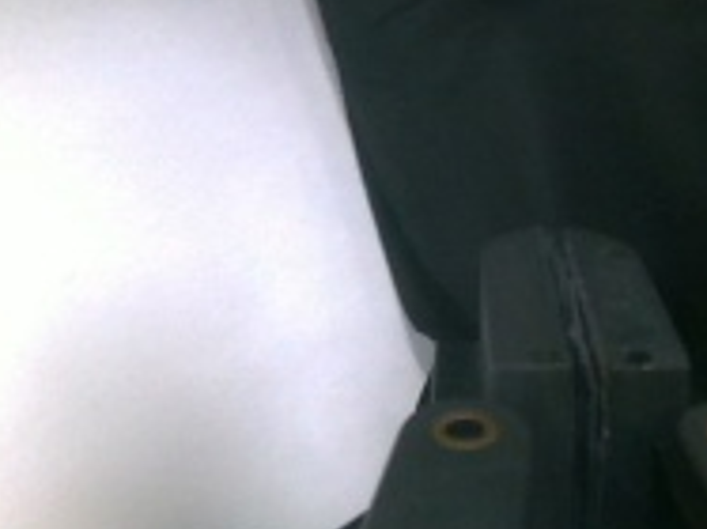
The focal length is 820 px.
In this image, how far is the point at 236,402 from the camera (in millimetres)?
114

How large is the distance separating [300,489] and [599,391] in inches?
1.89

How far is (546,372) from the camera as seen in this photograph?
0.241 ft

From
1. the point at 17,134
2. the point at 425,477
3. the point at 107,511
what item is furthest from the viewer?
the point at 17,134

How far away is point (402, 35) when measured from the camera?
138 mm

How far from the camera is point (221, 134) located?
13.8cm

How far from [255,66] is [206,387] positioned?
0.057 metres

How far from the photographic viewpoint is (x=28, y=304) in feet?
0.412

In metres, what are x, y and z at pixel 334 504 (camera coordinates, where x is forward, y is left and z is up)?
(0.106, 0.002, -0.030)

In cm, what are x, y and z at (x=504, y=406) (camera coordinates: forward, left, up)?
(7.6, -1.4, -1.3)

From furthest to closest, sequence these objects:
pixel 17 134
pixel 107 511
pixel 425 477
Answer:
1. pixel 17 134
2. pixel 107 511
3. pixel 425 477

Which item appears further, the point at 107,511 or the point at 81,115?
the point at 81,115

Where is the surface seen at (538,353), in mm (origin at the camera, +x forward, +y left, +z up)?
(75, -17, -8)

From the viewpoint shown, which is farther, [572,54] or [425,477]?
[572,54]

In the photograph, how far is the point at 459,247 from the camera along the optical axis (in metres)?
0.110

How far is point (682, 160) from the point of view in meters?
0.112

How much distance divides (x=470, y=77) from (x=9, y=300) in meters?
0.077

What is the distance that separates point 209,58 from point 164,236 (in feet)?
0.120

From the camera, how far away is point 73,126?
0.141m

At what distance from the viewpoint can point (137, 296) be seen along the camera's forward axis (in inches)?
4.88

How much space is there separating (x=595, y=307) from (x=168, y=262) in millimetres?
68

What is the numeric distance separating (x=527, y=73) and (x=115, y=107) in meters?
0.068

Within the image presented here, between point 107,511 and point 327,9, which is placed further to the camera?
point 327,9
